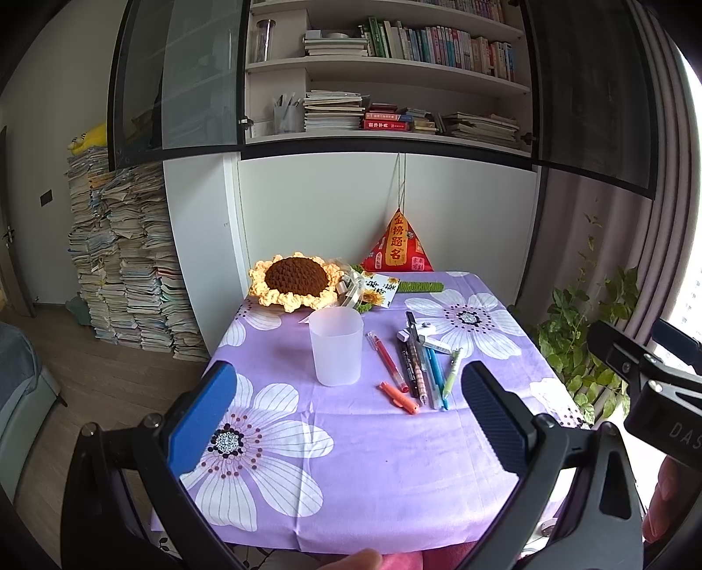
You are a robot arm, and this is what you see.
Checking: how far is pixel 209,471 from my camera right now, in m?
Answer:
Looks like 0.23 m.
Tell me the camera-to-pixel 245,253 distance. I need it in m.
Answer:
I'd estimate 0.87 m.
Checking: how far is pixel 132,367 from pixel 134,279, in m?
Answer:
It's about 0.44 m.
